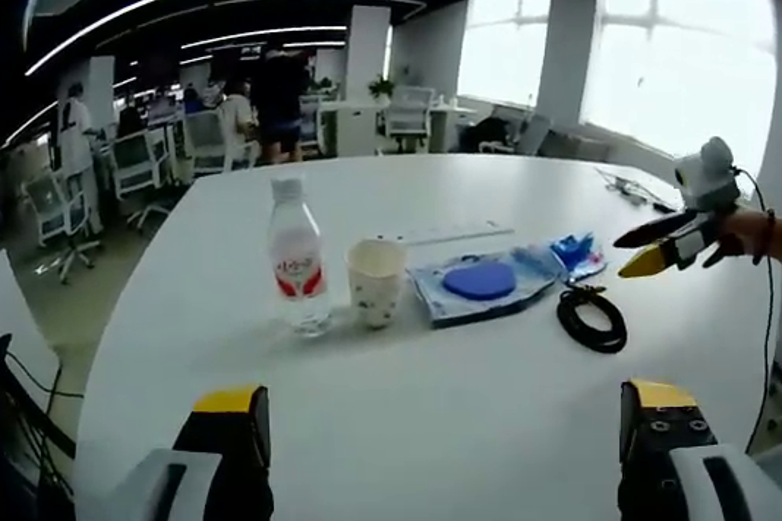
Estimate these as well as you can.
the paper cup at [375, 283] to the white table at [421, 438] dist: 15.2 cm
the paper cup at [375, 283] compared to the blue packet at [576, 252], nearer: the paper cup
the paper cup at [375, 283] longest dimension: 10.1 cm
depth of the white table at [421, 438]: 23.4 cm
the paper cup at [375, 283] est. width: 5.4 cm
